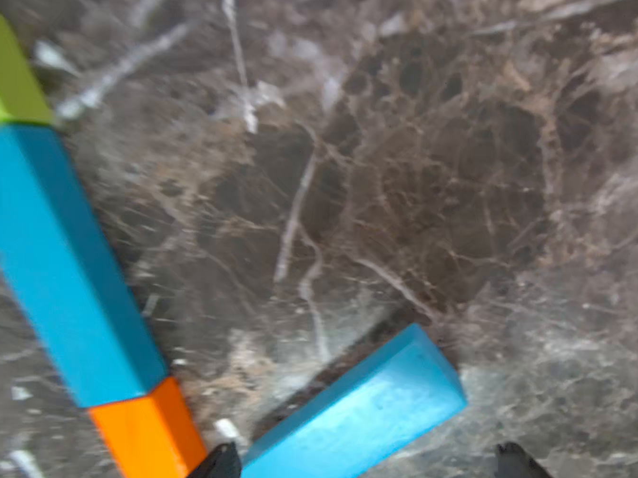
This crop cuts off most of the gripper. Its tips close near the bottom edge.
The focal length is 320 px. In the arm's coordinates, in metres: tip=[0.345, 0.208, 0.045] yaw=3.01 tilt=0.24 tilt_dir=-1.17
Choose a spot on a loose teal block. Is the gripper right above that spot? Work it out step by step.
Loose teal block: pixel (352, 419)
Spot straight below the gripper: (372, 424)
Offset right in the image ≈ -0.007 m
Offset up in the image ≈ 0.002 m
Image right, in the arm's axes = (cos(yaw), sin(yaw)) = (cos(3.01), sin(3.01)) = (-0.991, 0.131)
Image up, in the arm's axes = (-sin(yaw), cos(yaw)) = (-0.131, -0.991)
Move = offset right × image right + offset up × image up = -0.007 × (-0.991, 0.131) + 0.002 × (-0.131, -0.991) = (0.007, -0.003) m
Goal = tip + move = (0.345, 0.208) + (0.007, -0.003) = (0.352, 0.205) m
Length of the move = √(0.007² + (-0.003)²) = 0.008 m
Lined up (within 0.02 m)? 0.008 < 0.02, so yes
